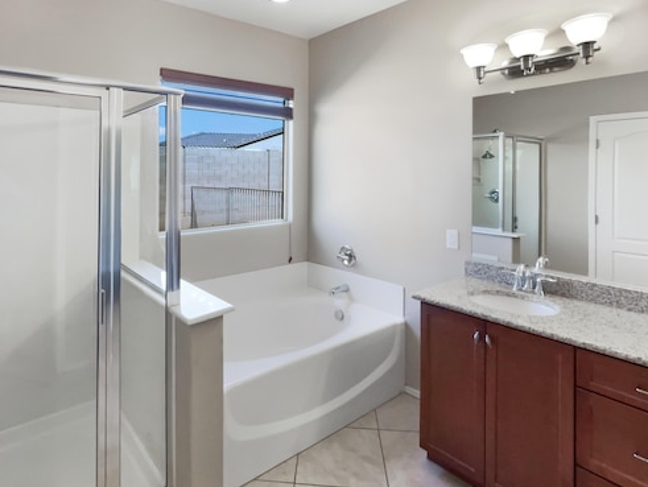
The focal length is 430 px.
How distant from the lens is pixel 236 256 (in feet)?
10.3

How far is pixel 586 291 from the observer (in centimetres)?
205

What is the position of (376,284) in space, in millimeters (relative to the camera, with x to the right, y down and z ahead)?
(362, 287, 3014)

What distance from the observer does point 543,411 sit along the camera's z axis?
1.64 meters

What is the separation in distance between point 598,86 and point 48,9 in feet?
9.09

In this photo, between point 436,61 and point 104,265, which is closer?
point 104,265

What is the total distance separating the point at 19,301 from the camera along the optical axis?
2.19 metres

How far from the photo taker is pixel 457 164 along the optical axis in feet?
8.36

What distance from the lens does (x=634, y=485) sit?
1.43m

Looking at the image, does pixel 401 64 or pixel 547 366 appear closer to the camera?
pixel 547 366

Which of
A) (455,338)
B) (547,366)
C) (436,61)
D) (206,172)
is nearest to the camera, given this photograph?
(547,366)

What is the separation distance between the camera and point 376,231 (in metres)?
3.00

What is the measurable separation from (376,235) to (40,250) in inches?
80.6

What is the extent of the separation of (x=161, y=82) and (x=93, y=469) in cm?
221

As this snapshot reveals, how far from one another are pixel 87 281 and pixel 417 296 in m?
1.60

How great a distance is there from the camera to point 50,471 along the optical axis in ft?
6.00

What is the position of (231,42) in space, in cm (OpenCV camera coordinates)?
(-65, -139, 297)

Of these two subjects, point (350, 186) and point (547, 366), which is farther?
point (350, 186)

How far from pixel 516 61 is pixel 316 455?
7.37ft

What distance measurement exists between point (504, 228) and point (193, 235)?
76.8 inches

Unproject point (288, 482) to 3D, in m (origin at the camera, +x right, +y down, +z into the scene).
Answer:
(-0.17, 1.13, 2.00)

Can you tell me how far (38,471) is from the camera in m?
1.85

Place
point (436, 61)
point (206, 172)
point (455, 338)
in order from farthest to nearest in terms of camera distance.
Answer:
point (206, 172) → point (436, 61) → point (455, 338)
